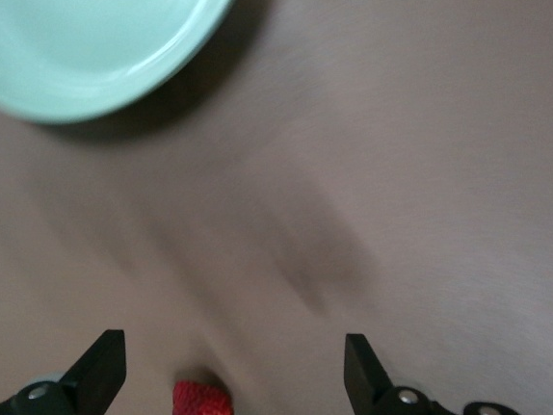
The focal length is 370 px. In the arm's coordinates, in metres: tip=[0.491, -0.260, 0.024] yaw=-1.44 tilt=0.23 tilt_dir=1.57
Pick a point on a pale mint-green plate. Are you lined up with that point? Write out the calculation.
Pale mint-green plate: pixel (49, 49)
Where the gripper would land: (252, 329)
Offset right in the image ≈ -0.111 m
Offset up in the image ≈ 0.153 m
Image right, in the arm's axes = (cos(yaw), sin(yaw)) = (cos(-1.44), sin(-1.44)) = (0.130, -0.991)
Image up, in the arm's axes = (-sin(yaw), cos(yaw)) = (0.991, 0.130)
Move = offset right × image right + offset up × image up = -0.111 × (0.130, -0.991) + 0.153 × (0.991, 0.130) = (0.137, 0.130) m
Goal = tip + move = (0.491, -0.260) + (0.137, 0.130) = (0.628, -0.130) m
Length of the move = √(0.137² + 0.130²) = 0.189 m
Lined up (within 0.02 m)? 0.189 ≥ 0.02, so no
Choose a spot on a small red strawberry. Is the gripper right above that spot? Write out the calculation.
Small red strawberry: pixel (203, 413)
Where the gripper would land: (252, 329)
Offset right in the image ≈ -0.021 m
Offset up in the image ≈ -0.038 m
Image right, in the arm's axes = (cos(yaw), sin(yaw)) = (cos(-1.44), sin(-1.44)) = (0.130, -0.991)
Image up, in the arm's axes = (-sin(yaw), cos(yaw)) = (0.991, 0.130)
Move = offset right × image right + offset up × image up = -0.021 × (0.130, -0.991) + (-0.038) × (0.991, 0.130) = (-0.040, 0.016) m
Goal = tip + move = (0.491, -0.260) + (-0.040, 0.016) = (0.451, -0.244) m
Length of the move = √((-0.040)² + 0.016²) = 0.043 m
Lined up (within 0.02 m)? 0.043 ≥ 0.02, so no
